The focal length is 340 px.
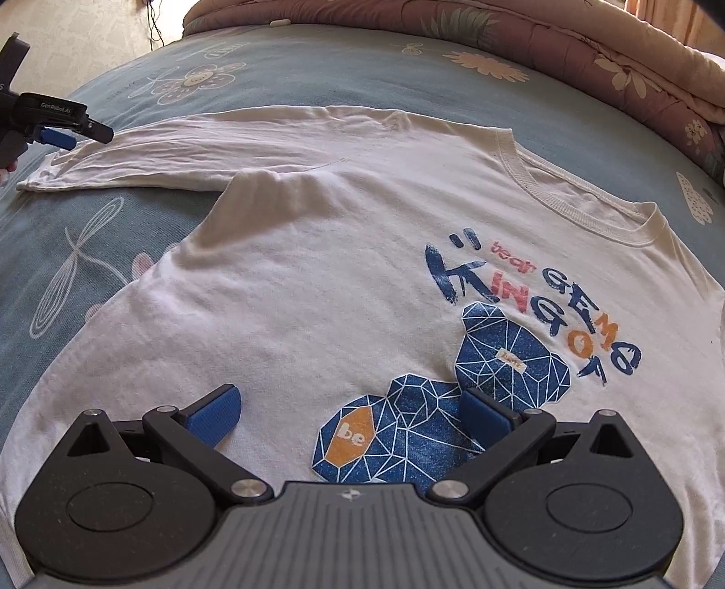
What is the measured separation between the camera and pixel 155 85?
0.438 metres

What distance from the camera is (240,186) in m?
0.208

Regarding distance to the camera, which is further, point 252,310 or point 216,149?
point 216,149

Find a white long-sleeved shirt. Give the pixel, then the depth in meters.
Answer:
(316, 280), 0.188 meters

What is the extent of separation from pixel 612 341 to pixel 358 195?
7.50 inches

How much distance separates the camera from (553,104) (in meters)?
0.383

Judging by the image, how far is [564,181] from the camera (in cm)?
25.1

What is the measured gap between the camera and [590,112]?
0.393m

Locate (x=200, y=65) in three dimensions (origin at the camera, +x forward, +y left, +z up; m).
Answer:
(0.479, 0.296, 0.435)

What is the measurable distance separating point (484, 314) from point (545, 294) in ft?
0.148

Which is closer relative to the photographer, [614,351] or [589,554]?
[589,554]

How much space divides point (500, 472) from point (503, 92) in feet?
1.583

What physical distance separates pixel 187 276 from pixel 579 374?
0.232 meters

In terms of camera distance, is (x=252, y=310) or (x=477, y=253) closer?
(x=252, y=310)

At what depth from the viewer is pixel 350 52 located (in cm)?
46.3

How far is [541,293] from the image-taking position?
7.17 inches

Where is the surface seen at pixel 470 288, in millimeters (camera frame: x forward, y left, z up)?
(185, -61, 3)

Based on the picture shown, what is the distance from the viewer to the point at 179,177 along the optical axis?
9.34 inches
